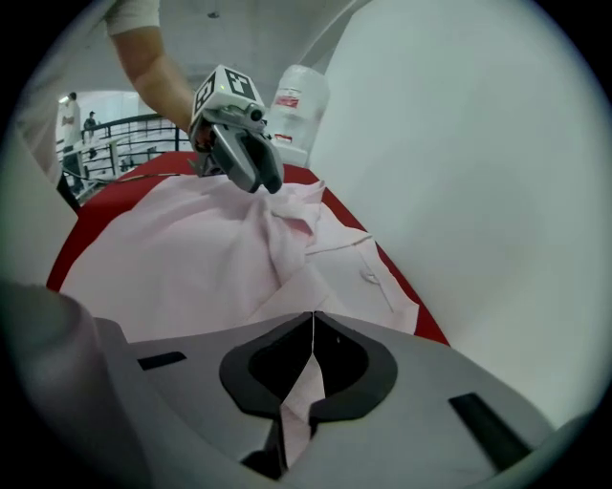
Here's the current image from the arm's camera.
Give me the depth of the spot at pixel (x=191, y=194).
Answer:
The camera sees the spot at pixel (x=191, y=194) at a depth of 24.3 cm.
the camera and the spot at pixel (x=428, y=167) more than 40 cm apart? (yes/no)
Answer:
no
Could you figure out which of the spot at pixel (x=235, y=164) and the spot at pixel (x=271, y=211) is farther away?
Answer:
Of the two, the spot at pixel (x=235, y=164) and the spot at pixel (x=271, y=211), the farther is the spot at pixel (x=271, y=211).
